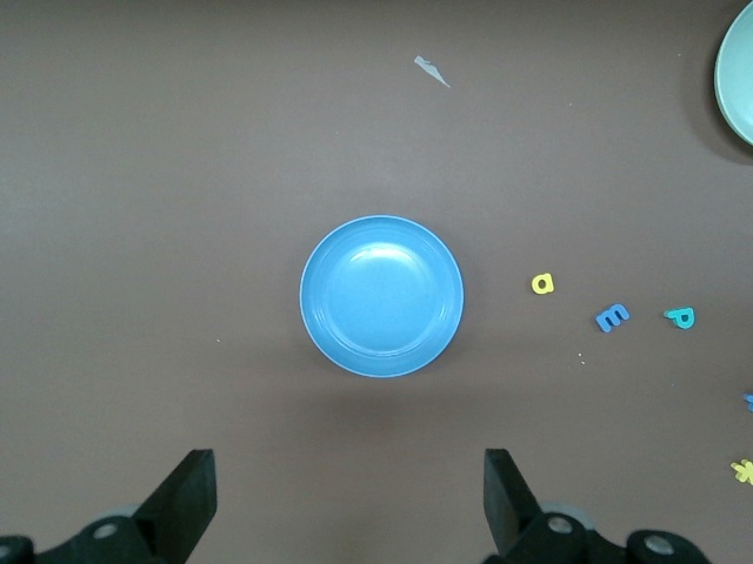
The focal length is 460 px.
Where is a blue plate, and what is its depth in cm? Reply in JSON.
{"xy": [380, 282], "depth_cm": 56.8}
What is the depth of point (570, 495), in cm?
59.1
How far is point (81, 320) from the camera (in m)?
0.591
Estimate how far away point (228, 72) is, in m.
0.557
